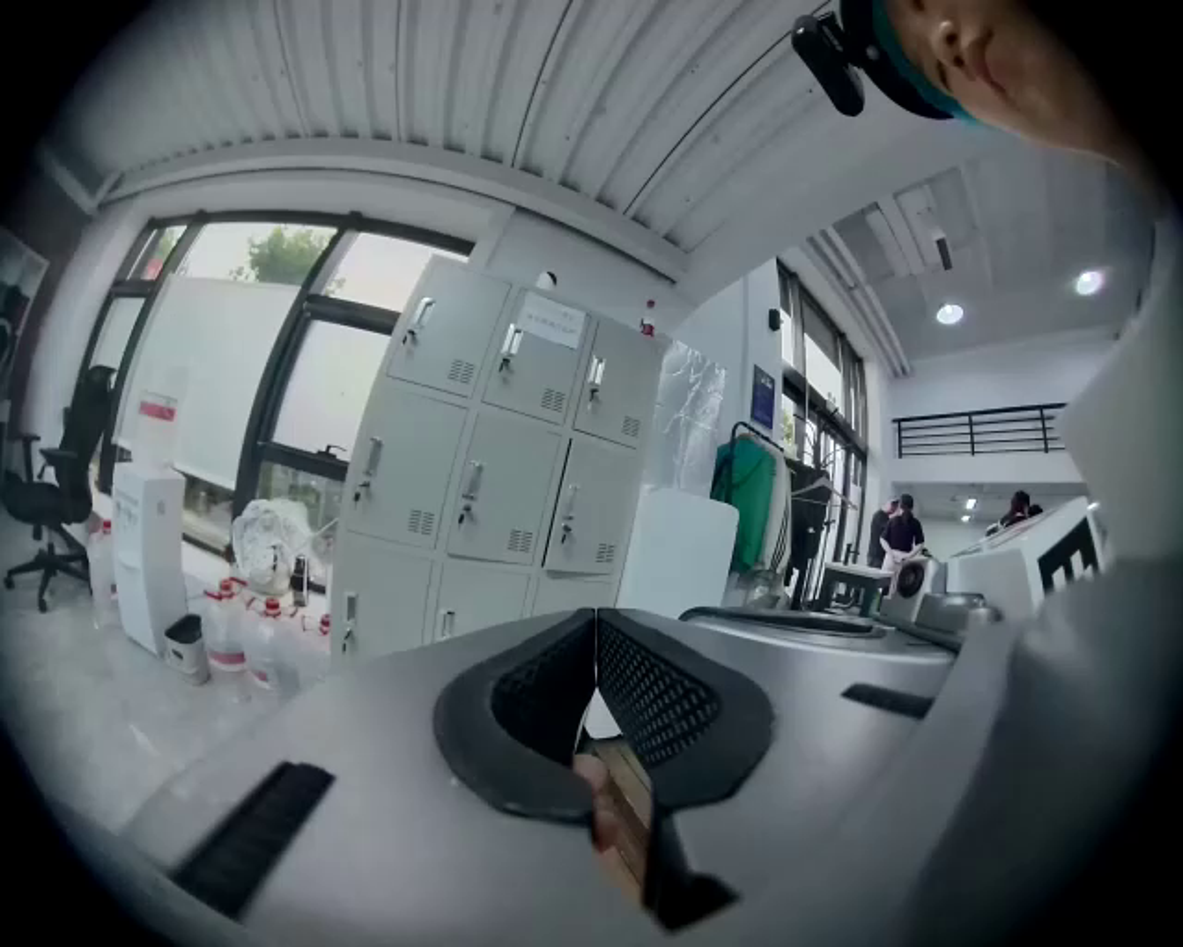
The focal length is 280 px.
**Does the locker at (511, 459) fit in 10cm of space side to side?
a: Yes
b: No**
b

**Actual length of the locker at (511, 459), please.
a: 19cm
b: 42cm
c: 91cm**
b

